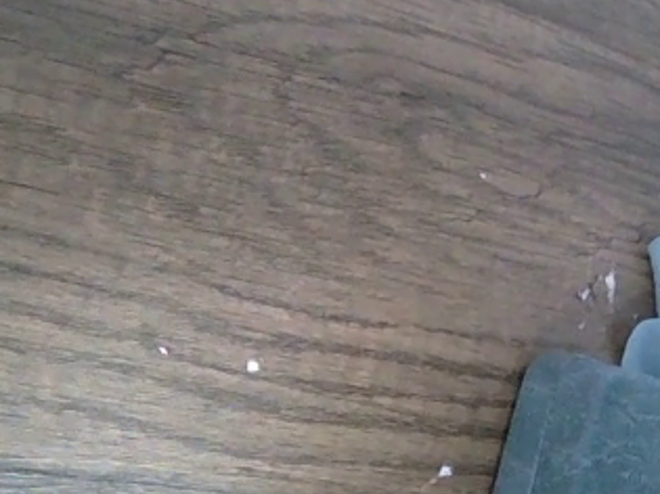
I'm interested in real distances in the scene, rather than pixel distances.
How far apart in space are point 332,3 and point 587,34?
0.094 meters

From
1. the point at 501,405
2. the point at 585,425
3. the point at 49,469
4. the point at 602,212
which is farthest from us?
the point at 602,212

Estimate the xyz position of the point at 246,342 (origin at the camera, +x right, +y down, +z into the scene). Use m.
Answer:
(-0.022, 0.025, 0.212)

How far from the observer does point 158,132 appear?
0.671ft

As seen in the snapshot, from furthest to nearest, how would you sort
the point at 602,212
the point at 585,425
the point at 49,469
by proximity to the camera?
1. the point at 602,212
2. the point at 585,425
3. the point at 49,469

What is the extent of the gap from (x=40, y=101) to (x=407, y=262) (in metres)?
0.108

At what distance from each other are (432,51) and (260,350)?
102 millimetres

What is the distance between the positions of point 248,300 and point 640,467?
118 millimetres

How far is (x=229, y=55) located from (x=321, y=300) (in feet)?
0.227

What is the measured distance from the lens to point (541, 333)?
25.8 cm

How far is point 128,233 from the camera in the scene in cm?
19.9

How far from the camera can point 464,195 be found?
0.810 feet

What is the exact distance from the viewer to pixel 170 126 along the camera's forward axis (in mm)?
206

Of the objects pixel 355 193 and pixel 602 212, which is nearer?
pixel 355 193

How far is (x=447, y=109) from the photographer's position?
0.807ft

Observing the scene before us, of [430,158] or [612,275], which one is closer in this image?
[430,158]

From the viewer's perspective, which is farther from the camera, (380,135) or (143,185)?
(380,135)

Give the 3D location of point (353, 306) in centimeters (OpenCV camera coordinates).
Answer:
(0.6, 1.7, 22.7)

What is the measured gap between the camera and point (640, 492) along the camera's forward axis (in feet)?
0.745

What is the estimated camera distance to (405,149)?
23.9cm

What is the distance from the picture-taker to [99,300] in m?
0.195

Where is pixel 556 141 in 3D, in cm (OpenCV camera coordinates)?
(7.1, -3.3, 26.5)

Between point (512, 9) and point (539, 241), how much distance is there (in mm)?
72
